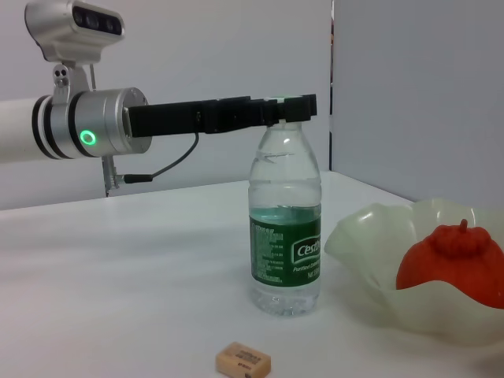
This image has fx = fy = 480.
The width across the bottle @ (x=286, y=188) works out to 6 cm.
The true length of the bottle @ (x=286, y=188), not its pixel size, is 16 cm.
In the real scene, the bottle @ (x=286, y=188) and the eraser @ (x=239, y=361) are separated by 13 cm, point to point.
